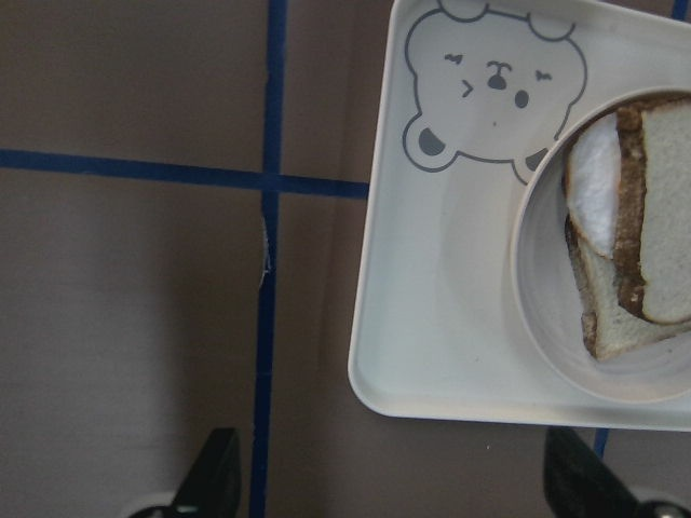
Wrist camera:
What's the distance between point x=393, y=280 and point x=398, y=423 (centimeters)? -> Approx. 10.6 cm
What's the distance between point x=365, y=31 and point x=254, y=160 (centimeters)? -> Approx. 10.1 cm
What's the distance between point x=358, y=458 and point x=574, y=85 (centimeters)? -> Approx. 28.9 cm
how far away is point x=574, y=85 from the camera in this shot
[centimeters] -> Approx. 31.6 cm
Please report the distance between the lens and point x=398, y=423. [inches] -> Approx. 13.9 in
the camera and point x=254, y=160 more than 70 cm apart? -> No
